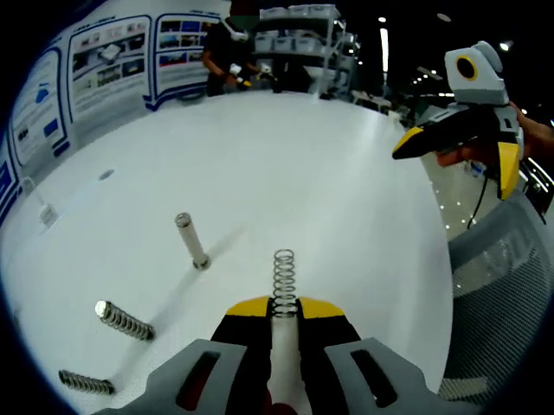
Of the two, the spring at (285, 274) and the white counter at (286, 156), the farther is the white counter.
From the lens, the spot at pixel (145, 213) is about 18.5 centimetres away.
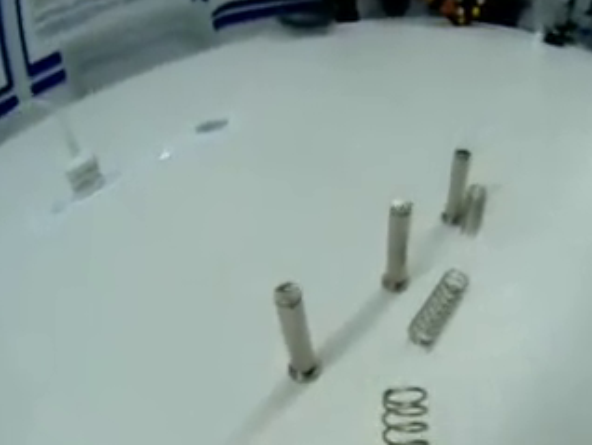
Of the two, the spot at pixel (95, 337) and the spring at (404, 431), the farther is the spot at pixel (95, 337).
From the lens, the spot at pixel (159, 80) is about 79.4 centimetres away.
